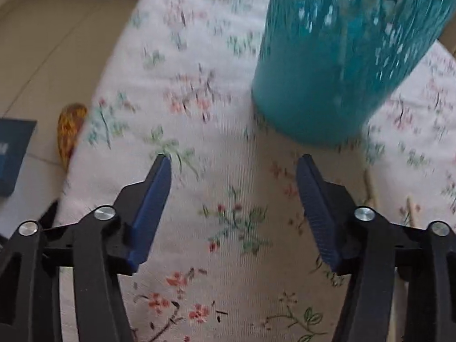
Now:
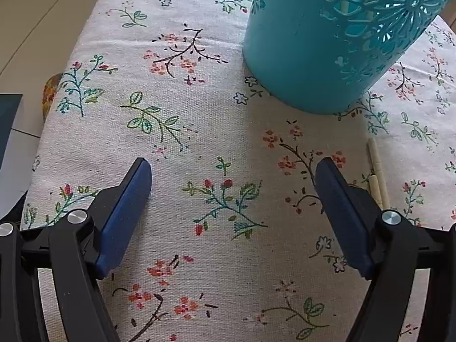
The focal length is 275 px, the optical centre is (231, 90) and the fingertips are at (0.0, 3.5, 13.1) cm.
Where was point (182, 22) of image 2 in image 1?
[196, 64]
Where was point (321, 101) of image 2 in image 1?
[322, 135]
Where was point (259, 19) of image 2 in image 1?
[265, 64]
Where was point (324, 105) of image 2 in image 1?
[325, 138]
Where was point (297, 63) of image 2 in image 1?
[300, 103]
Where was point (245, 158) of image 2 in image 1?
[253, 187]
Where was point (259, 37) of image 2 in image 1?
[266, 80]
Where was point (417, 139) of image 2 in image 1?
[413, 167]
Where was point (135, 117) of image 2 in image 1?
[156, 149]
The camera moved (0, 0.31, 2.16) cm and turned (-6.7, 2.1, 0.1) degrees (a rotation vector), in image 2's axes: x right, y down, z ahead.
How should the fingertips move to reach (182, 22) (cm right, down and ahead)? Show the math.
In image 1: (196, 64)
Lens distortion: small
Corrected for the turn = (196, 64) rotated by (6.7, -2.1, -0.1) degrees = (185, 31)
Shift in y = 31 - 22 = 9 px, too small to triangulate
Estimated depth ~ 20.0 cm
Right of the camera ~ -3.7 cm
Down from the camera ~ -5.1 cm
Offset = (right, down, depth) - fingertips = (-3.7, -5.1, 20.0) - (0.0, 3.5, 13.1) = (-3.7, -8.6, 6.9) cm
If I closed now, would that point be between the fingertips? no
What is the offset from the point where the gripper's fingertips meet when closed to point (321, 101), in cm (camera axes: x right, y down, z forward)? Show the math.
In image 1: (322, 135)
Lens distortion: small
Corrected for the turn = (322, 135) rotated by (6.7, -2.1, -0.1) degrees = (310, 102)
Shift in x = 310 - 321 = -11 px
Pixels from centre = 310 - 231 = 79 px
Depth = (focal length * move right - pixels from centre * move ahead) / shift = (275 * 0 - 79 * 2.16) / (-11) = (0 - 170.64) / (-11) = -170.64 / (-11) = 15.5 cm
Right of the camera ~ 5.3 cm
Down from the camera ~ 0.6 cm
Offset = (right, down, depth) - fingertips = (5.3, 0.6, 15.5) - (0.0, 3.5, 13.1) = (5.3, -2.9, 2.4) cm
If I closed now, would that point be between the fingertips? no
